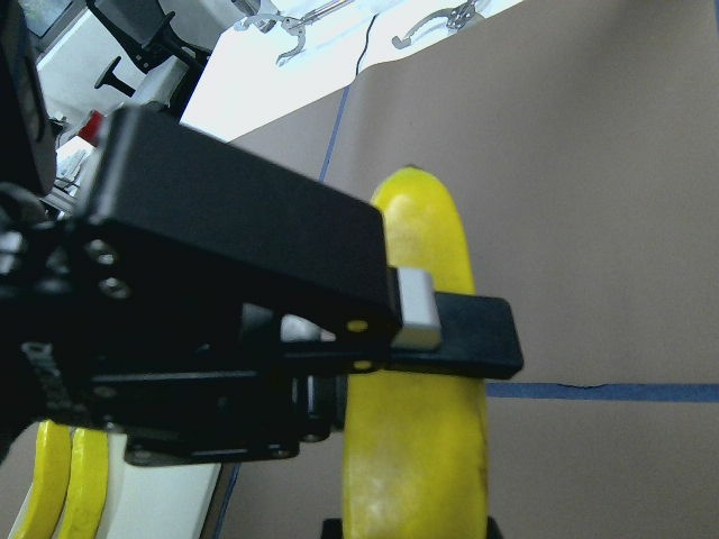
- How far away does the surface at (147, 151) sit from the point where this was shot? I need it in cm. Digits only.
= 8.5
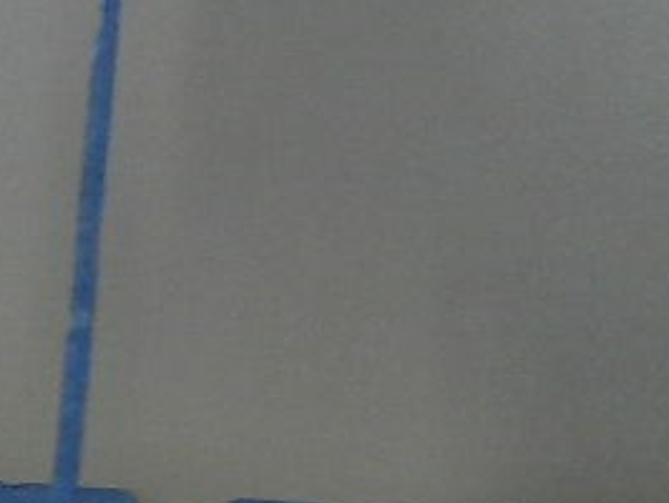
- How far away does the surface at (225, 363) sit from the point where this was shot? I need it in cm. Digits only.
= 35.9
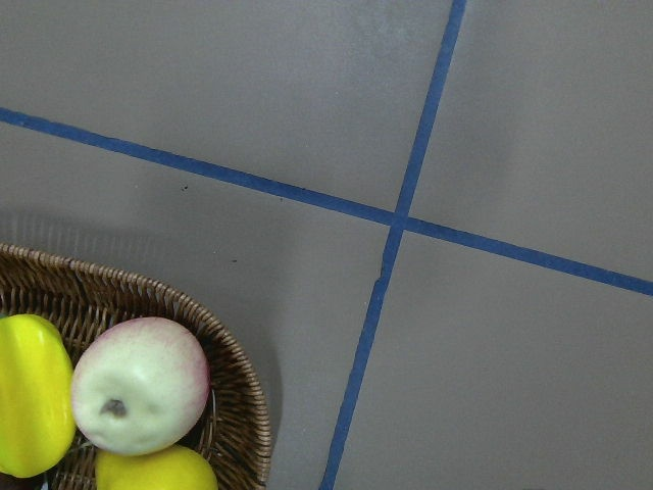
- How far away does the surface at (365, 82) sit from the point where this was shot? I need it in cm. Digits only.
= 34.3
